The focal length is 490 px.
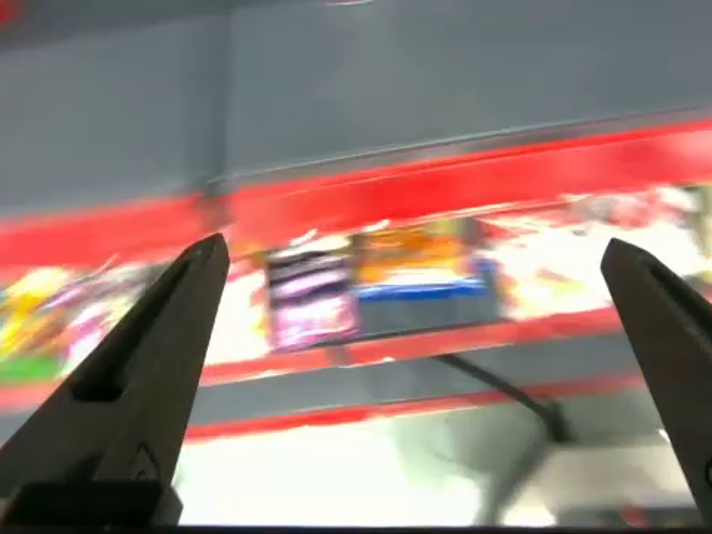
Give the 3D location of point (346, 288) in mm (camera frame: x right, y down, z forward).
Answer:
(-11, 30, 647)

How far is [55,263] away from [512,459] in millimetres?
943

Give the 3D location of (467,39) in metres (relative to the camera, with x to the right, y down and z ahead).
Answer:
(0.068, -0.137, 0.291)

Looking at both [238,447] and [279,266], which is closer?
[279,266]

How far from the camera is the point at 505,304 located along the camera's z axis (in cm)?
62.1

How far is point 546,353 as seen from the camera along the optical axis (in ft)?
3.136

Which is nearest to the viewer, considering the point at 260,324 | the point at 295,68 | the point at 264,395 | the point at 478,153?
the point at 478,153

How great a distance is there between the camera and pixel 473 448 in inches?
39.73

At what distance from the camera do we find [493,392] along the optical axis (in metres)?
0.953

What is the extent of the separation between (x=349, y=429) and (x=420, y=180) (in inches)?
34.61

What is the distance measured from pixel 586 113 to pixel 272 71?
186mm

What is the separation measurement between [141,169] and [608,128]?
263 millimetres

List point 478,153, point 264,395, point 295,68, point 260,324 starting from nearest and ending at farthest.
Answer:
1. point 478,153
2. point 295,68
3. point 260,324
4. point 264,395

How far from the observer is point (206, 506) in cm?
104.8

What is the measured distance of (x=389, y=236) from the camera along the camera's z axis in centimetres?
65.4

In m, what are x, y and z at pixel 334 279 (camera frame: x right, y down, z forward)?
(-0.027, 0.018, 0.654)

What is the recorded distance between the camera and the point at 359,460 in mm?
1033

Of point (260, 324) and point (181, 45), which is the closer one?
point (181, 45)

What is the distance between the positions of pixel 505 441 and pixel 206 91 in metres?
0.938

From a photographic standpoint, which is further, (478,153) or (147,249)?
(147,249)

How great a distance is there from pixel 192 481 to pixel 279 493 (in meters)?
0.195

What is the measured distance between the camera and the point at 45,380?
70.9 centimetres

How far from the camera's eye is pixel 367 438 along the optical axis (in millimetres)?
1042
